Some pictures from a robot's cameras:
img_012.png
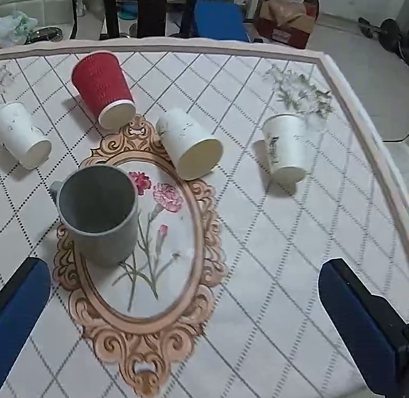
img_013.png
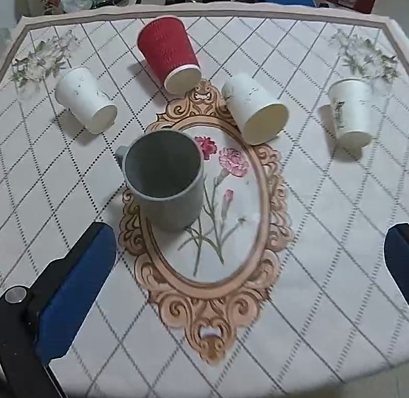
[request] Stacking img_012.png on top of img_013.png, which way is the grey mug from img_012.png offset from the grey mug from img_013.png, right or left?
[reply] Left
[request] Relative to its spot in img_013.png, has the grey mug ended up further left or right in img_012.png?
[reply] Left
